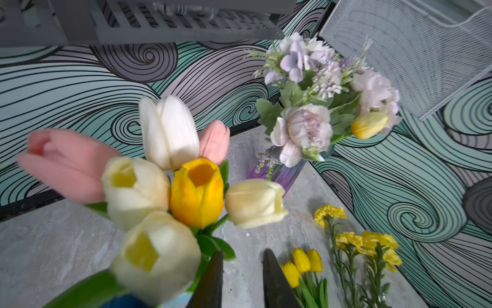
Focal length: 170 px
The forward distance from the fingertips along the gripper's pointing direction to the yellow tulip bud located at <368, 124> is 176 millimeters.
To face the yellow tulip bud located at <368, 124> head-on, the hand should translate 179 millimeters to the right and 16 millimeters up.
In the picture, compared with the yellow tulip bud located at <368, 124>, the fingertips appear lower.
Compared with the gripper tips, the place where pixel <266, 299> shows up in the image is lower.
